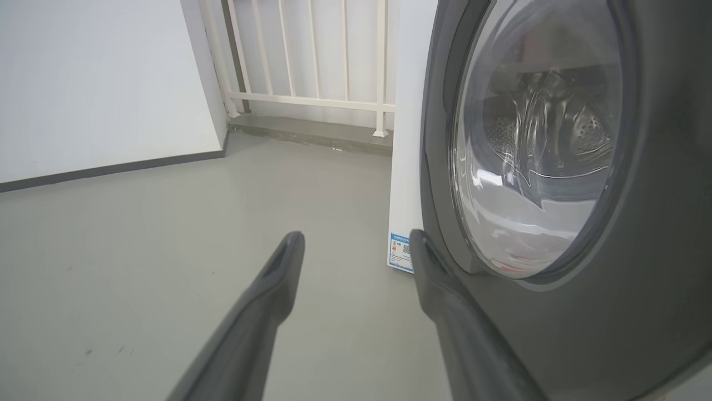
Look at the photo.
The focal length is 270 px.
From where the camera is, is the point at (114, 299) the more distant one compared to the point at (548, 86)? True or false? true
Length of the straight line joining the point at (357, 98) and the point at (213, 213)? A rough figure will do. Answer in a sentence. They're about 0.96 m apart.
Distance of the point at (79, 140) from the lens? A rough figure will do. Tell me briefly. Approximately 1.33 m.
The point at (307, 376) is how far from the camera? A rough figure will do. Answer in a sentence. The point at (307, 376) sits about 0.55 m away.
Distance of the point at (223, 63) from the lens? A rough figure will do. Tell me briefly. Estimated at 1.64 m.
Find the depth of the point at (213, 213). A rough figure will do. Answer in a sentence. It's 1.08 m away.
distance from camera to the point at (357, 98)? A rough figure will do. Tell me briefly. Roughly 1.51 m from the viewpoint.
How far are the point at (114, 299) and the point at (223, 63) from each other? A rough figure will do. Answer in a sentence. They're about 1.49 m apart.
